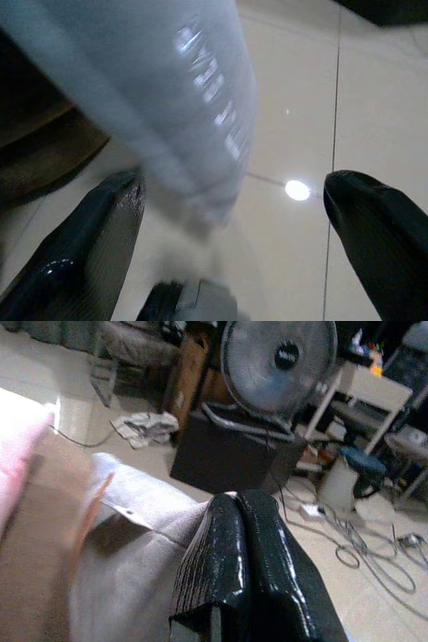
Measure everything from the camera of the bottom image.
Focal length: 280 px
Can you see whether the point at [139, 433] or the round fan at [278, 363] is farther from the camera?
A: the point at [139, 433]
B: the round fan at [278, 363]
A
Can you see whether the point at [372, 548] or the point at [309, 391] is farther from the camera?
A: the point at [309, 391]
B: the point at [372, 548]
B
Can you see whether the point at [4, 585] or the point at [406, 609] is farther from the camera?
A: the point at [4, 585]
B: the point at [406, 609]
B
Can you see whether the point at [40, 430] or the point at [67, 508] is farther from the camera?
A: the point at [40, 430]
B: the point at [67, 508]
B
